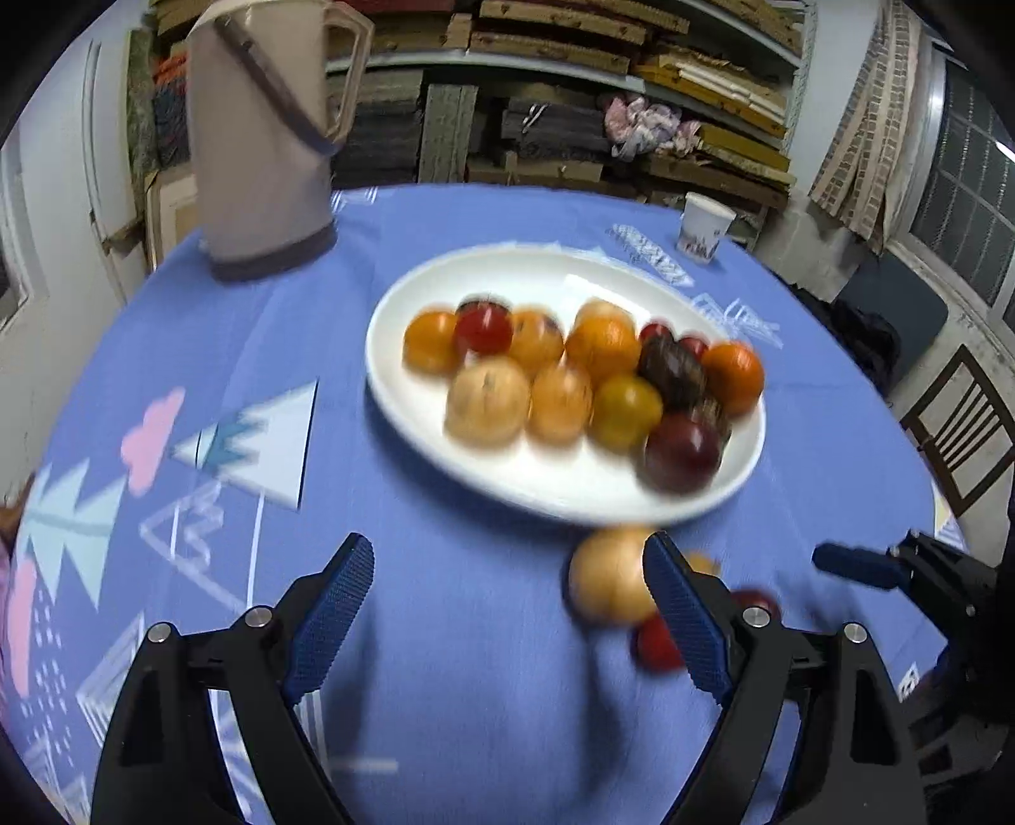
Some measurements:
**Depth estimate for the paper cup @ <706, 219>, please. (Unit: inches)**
roughly 15.9 inches

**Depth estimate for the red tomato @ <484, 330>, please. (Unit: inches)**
roughly 7.7 inches

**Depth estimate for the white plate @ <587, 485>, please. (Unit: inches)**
roughly 7.7 inches

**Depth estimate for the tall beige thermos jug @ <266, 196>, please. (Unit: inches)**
roughly 10.3 inches

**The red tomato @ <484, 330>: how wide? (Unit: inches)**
roughly 1.2 inches

